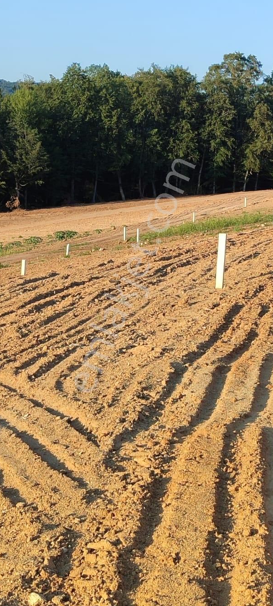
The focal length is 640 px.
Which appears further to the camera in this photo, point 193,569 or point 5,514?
point 5,514

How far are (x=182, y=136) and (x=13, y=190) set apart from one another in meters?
16.6

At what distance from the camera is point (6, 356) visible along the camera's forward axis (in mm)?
9174

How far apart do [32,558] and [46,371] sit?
415cm

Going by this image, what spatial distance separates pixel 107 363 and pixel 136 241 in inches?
657

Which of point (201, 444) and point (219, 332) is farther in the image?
point (219, 332)

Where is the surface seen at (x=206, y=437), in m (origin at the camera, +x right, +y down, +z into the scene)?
(0.66, 1.26, 6.02)

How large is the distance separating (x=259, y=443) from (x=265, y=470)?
47cm

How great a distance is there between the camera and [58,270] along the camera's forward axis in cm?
1632

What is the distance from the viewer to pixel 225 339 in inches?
361

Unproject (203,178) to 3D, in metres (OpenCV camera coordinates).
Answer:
(6.73, -12.57, 63.63)

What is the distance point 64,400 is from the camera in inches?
284

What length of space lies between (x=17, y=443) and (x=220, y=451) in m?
1.96

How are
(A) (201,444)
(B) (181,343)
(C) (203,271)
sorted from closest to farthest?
(A) (201,444)
(B) (181,343)
(C) (203,271)

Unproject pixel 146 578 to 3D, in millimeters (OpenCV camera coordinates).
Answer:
(60, 1715, 4043)

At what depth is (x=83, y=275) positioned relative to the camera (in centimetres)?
1511

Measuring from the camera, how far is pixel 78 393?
293 inches

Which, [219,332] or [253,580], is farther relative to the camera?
[219,332]

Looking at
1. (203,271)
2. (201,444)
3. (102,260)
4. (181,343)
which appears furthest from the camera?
(102,260)

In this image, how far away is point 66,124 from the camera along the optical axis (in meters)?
52.8

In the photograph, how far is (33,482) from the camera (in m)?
5.41

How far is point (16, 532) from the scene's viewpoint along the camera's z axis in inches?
186

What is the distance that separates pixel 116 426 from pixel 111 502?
1426 millimetres
